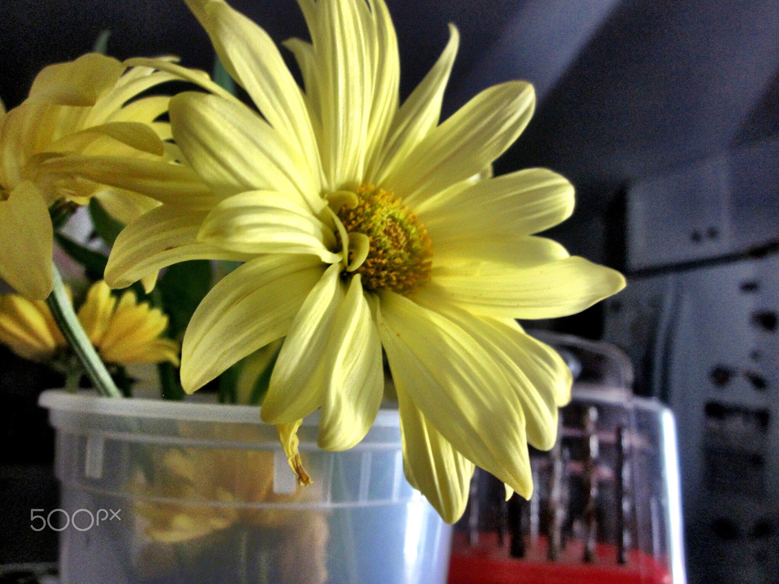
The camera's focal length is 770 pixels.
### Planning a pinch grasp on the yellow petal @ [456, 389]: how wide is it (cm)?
1.5 centimeters

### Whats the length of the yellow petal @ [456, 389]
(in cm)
4.2 centimeters

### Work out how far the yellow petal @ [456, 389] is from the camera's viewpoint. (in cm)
13.0 centimeters

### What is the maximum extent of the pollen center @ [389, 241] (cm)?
2.2 centimeters

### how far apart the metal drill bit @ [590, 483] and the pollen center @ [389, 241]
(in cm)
16.8 centimeters

